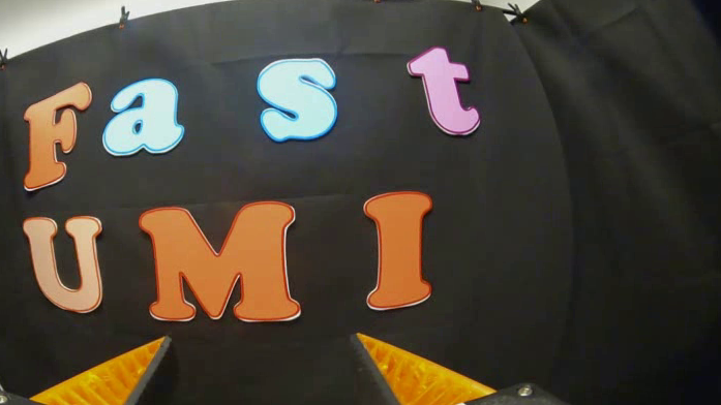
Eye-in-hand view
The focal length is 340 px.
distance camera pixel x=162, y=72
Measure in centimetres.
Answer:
75.2
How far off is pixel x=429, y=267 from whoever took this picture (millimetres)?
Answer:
802
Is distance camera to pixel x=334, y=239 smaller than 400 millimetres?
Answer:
No
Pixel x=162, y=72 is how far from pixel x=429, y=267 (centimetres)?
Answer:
91.4
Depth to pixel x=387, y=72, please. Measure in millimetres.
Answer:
857
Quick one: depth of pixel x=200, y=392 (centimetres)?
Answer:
65.5
